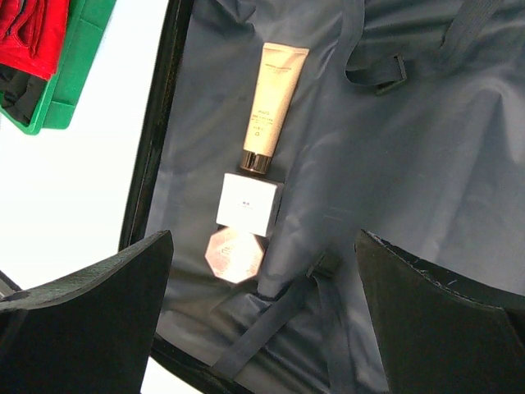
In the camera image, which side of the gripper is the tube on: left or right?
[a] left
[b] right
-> [b] right
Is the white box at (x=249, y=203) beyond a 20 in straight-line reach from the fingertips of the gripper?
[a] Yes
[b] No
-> [b] No
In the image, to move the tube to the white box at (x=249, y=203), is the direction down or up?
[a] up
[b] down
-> [b] down
